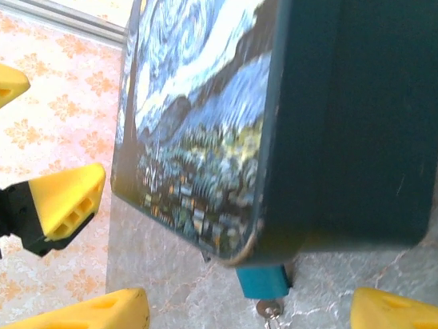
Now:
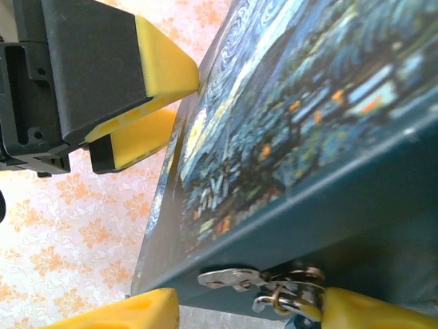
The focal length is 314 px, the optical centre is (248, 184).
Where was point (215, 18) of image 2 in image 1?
[108, 84]
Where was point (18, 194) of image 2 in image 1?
out of view
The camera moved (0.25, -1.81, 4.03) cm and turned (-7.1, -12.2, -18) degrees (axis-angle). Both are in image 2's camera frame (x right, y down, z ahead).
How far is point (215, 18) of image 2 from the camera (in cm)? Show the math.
Same point in image 1: (108, 84)
Lens distortion: small
Corrected for the turn = (108, 84) rotated by (7.1, 12.2, 18) degrees = (219, 18)
Disparity in x = 219 - 215 = 4 px, too small to triangulate
Depth by eye ~ 66.0 cm
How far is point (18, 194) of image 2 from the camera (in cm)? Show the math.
Same point in image 1: out of view, so can't triangulate
Depth by eye ~ 55.3 cm
